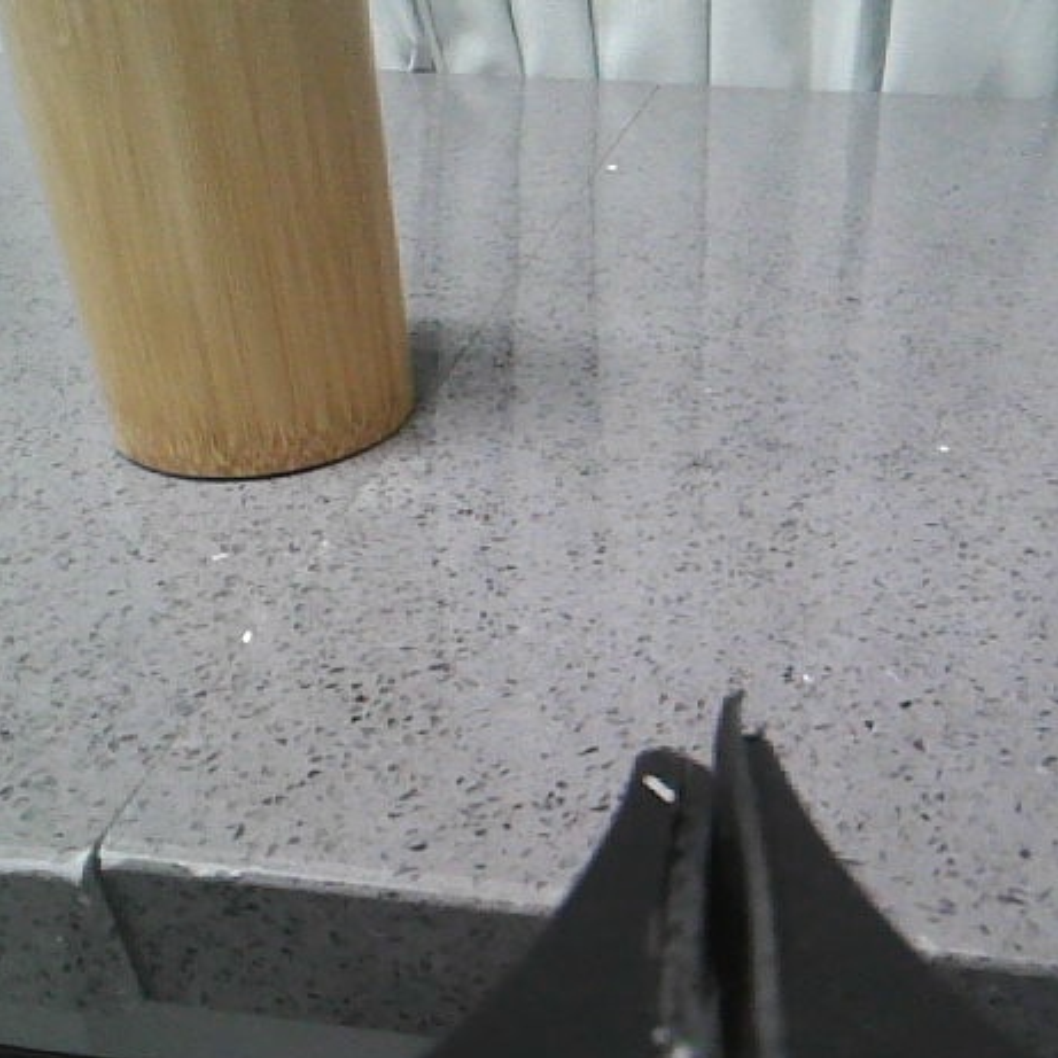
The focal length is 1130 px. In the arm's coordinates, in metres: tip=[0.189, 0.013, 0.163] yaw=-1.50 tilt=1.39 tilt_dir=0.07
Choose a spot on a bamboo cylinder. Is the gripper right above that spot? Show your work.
Bamboo cylinder: at (205, 131)
Spot straight below the gripper: below the image
Gap right in the image ≈ -0.106 m
Gap up in the image ≈ 0.171 m
Image right, in the arm's axes = (cos(yaw), sin(yaw)) = (cos(-1.50), sin(-1.50)) = (0.071, -0.997)
Image up, in the arm's axes = (-sin(yaw), cos(yaw)) = (0.997, 0.071)
Move = gap right × image right + gap up × image up = -0.106 × (0.071, -0.997) + 0.171 × (0.997, 0.071) = (0.163, 0.118) m
Goal = tip + move = (0.189, 0.013) + (0.163, 0.118) = (0.352, 0.131) m
Length of the move = √(0.163² + 0.118²) = 0.201 m
Lined up (within 0.02 m)? 0.201 ≥ 0.02, so no
